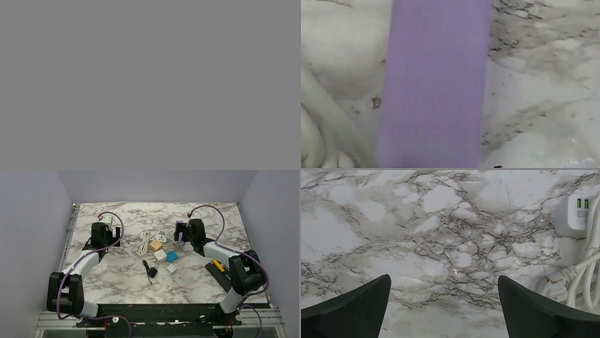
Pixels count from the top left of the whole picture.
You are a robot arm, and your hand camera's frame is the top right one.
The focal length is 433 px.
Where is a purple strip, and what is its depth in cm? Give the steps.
Pixel: (434, 55)
Edges: (387, 55), (486, 63)
Span in pixels = √((486 − 387)² + (63 − 55)²) = 99 px
True span ≈ 4.8 cm
Distance from the camera = focal length × true span ÷ span in pixels = 433 × 4.8 ÷ 99 = 21.0 cm
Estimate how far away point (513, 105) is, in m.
0.23
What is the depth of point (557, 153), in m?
0.23
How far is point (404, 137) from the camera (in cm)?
20.8
